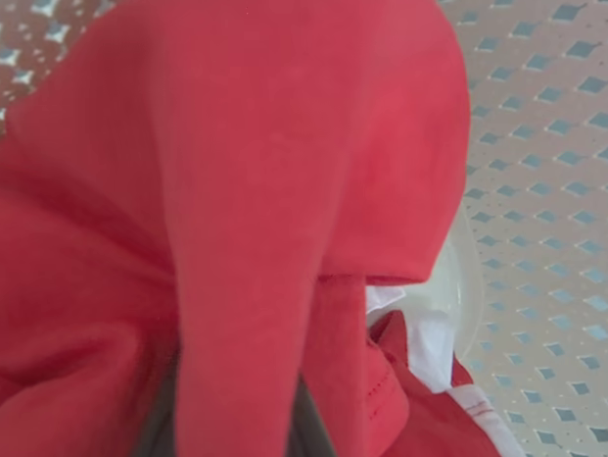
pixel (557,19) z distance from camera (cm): 17
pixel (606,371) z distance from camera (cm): 20
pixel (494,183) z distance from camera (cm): 22
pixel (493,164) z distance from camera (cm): 22
